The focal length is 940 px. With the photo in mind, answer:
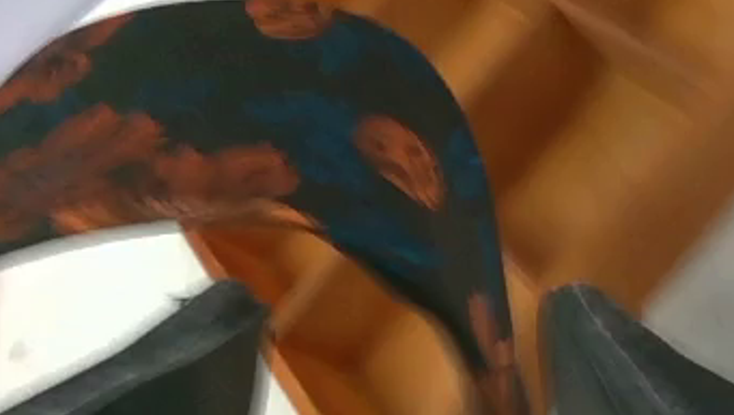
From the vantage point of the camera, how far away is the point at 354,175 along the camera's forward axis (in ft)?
0.451

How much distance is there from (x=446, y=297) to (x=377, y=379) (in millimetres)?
242

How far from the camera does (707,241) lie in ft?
1.004

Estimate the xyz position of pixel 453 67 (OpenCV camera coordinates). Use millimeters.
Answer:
(39, -63, 419)

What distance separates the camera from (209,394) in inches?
4.19

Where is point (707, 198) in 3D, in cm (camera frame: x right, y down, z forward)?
(10.9, -0.3, 29.4)

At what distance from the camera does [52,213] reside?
0.136m

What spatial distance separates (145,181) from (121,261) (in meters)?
0.410

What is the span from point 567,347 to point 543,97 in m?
0.249

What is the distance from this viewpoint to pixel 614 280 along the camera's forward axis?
0.292 metres

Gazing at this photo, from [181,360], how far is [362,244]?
3.8cm

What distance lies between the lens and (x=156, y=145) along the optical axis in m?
0.137

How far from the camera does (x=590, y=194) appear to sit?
1.128 feet

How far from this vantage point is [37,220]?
0.448 ft

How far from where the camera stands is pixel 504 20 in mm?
412

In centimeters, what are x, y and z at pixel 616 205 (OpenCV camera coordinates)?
(7.5, -0.1, 27.7)
